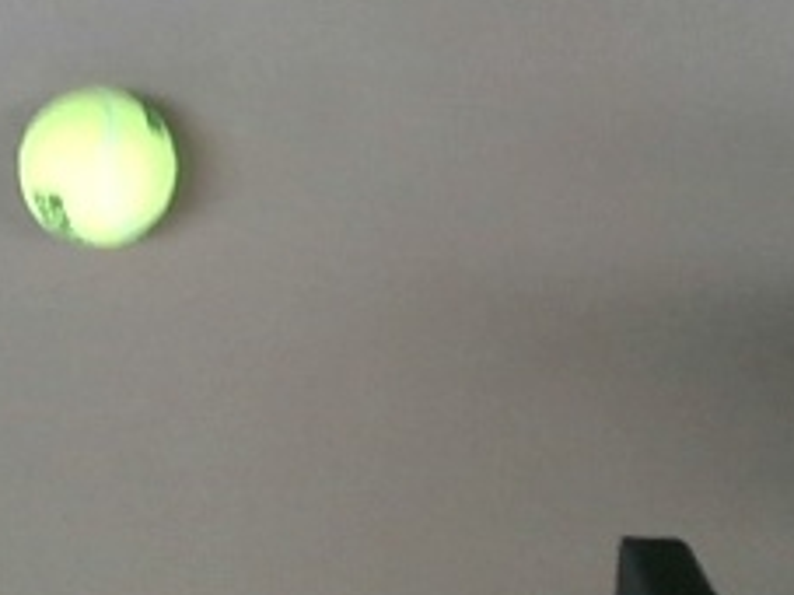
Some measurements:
Q1. width check, the tennis ball located at [99, 166] vs 1.1 inches: is it wider
A1. Yes.

